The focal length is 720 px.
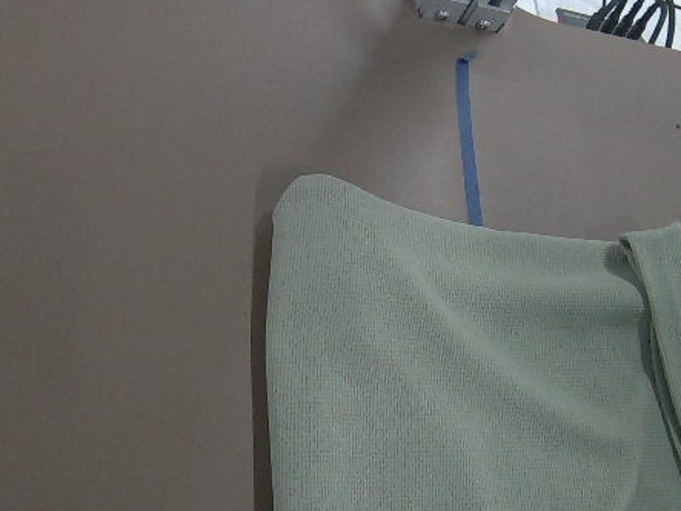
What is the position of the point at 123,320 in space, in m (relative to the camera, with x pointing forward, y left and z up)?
(0.366, 0.112, -0.034)

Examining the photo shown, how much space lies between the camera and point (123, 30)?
17.26 inches

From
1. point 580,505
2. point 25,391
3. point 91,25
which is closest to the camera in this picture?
point 25,391

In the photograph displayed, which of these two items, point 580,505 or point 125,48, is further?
point 125,48

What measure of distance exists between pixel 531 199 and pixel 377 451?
209 millimetres

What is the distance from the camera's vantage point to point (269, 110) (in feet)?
1.473

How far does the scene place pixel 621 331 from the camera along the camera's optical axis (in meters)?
0.464

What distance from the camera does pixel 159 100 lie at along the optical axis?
0.427 m

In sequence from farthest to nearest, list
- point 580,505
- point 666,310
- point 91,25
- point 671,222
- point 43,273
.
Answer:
point 671,222, point 666,310, point 91,25, point 580,505, point 43,273

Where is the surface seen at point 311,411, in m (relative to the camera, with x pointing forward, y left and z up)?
(0.375, 0.015, -0.082)

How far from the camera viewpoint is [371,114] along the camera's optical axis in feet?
1.551

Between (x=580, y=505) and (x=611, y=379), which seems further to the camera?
(x=611, y=379)

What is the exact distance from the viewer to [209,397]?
1.193ft

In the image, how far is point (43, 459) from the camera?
0.328 meters

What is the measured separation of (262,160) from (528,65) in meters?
0.229

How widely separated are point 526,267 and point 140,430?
25.8 cm

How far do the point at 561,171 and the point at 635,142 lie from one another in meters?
0.078

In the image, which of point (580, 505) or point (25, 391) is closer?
point (25, 391)

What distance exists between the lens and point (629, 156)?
53.3 centimetres

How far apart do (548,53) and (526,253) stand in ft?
0.578

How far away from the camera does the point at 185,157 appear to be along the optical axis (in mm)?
417

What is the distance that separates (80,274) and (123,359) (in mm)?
51

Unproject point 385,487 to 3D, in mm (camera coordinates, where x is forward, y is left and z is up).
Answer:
(370, -23, -121)
